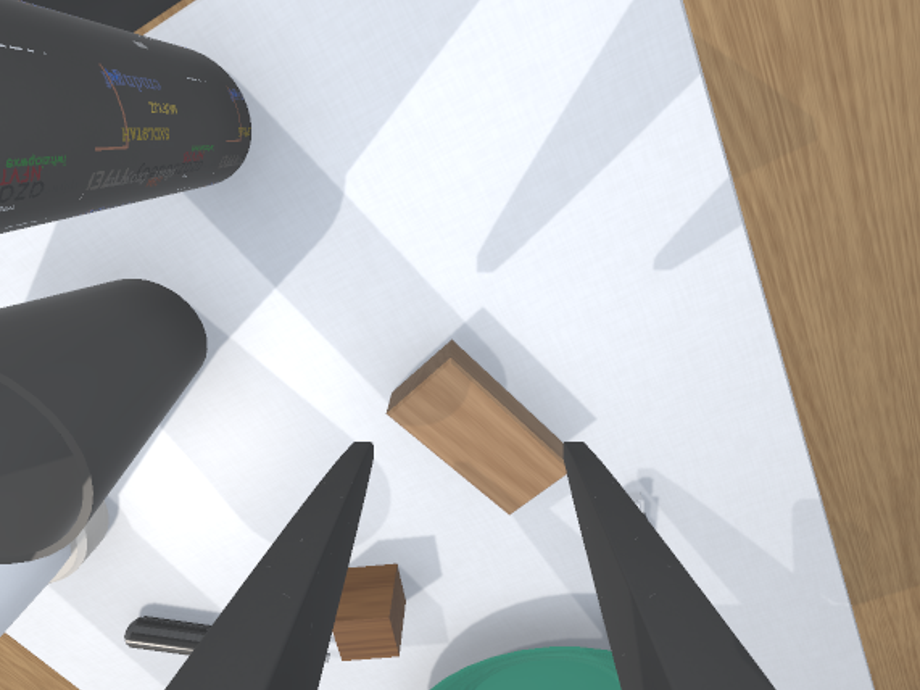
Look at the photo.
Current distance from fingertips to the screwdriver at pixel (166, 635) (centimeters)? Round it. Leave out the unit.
27
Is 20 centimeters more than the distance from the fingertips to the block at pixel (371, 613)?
yep
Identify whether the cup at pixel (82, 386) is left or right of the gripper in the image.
left
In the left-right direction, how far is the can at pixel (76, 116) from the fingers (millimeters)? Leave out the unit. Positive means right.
-89
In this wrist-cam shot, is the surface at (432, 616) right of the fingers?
nope
